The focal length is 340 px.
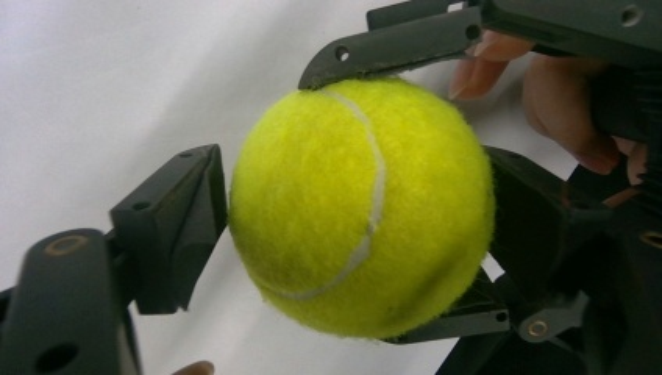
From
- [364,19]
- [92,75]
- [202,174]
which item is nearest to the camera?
[202,174]

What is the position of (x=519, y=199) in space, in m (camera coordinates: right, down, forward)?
(0.046, 0.003, 0.082)

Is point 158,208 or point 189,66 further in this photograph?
point 189,66

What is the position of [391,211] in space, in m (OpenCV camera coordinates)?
(0.013, 0.005, 0.072)

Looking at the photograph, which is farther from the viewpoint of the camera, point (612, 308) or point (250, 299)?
point (250, 299)

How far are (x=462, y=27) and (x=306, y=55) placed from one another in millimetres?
81

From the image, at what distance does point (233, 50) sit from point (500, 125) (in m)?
0.140

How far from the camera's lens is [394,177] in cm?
7.1

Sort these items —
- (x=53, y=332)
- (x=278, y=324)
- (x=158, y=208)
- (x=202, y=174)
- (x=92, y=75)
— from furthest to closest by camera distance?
(x=278, y=324)
(x=92, y=75)
(x=202, y=174)
(x=158, y=208)
(x=53, y=332)

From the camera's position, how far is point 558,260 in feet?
0.240

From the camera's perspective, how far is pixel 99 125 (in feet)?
0.437

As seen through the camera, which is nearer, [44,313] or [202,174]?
[44,313]

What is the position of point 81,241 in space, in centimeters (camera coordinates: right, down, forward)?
(-4.5, 1.0, 6.0)

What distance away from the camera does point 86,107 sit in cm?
13.1

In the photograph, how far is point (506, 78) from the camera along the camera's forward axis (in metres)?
0.175

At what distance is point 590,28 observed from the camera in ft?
0.265

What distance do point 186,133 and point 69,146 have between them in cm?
4.4

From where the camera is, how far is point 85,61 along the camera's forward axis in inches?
5.02

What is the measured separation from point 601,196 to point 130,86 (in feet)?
0.830

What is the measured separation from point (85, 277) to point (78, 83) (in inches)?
4.32

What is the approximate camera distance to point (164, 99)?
5.41 inches

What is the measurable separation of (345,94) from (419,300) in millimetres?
54

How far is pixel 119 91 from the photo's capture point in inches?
5.22
